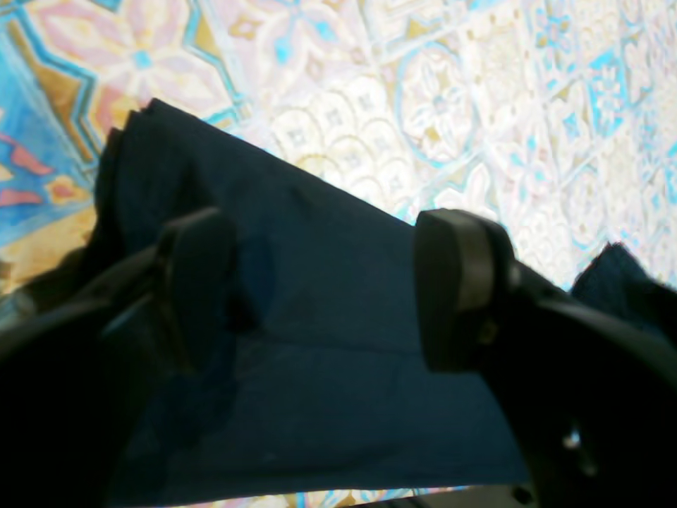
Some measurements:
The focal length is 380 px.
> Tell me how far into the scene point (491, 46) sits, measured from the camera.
12.1 in
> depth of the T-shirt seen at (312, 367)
8.3 in
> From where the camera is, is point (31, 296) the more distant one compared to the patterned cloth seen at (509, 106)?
no
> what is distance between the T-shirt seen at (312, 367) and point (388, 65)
7.7 in
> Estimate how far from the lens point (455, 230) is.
3.2 in
